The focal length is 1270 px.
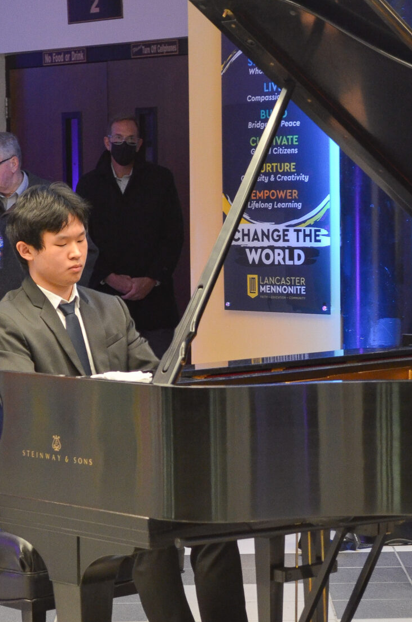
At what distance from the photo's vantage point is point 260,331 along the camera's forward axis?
18.1 feet

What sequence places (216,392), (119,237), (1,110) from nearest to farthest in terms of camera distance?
1. (216,392)
2. (119,237)
3. (1,110)

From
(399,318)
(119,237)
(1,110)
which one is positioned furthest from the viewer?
(1,110)

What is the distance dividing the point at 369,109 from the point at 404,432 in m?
0.72

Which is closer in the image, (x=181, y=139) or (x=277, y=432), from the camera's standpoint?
(x=277, y=432)

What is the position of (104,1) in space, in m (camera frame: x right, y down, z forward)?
(-0.59, -1.78, 7.47)

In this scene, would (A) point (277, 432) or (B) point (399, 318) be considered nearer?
(A) point (277, 432)

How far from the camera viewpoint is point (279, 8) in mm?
2404

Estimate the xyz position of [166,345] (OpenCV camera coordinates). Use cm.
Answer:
(-20, 17, 653)

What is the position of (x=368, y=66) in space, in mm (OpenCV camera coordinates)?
(316, -475, 2535)

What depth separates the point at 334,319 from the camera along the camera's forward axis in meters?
5.24

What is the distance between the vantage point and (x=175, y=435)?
2.34 metres

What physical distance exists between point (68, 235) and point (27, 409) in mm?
611

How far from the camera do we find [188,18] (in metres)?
6.07

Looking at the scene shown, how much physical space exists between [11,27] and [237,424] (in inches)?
236

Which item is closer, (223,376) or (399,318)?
(223,376)

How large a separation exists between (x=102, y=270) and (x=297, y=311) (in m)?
1.40

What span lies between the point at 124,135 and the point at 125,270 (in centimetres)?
65

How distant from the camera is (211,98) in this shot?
5572 millimetres

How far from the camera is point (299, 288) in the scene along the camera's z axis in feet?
17.5

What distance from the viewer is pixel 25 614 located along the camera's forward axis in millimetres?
3127

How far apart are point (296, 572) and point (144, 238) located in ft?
12.0

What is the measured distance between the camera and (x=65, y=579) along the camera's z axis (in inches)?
102
